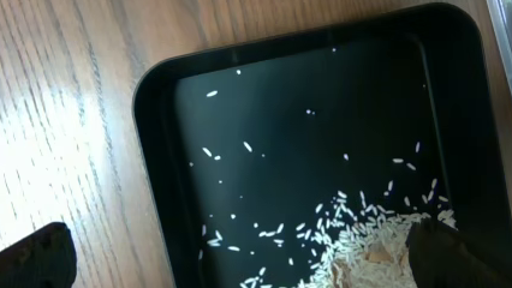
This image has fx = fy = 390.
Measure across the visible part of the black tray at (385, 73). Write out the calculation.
True span ≈ 19.0 cm
Edge pixels: (153, 190), (494, 128)
Span in pixels = √((494 - 153)² + (190 - 128)²) = 347 px
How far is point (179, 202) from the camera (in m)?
0.234
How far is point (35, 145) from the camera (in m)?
0.233
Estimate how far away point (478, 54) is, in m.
0.207
